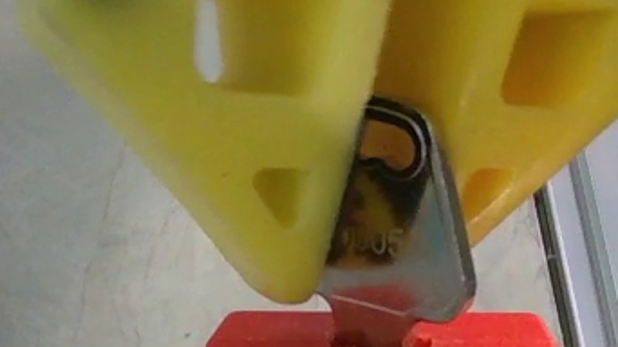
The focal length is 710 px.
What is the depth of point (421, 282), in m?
0.066
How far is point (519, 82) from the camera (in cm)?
7.2
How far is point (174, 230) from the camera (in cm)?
29.0
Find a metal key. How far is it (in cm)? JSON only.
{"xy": [398, 271], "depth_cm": 6.6}
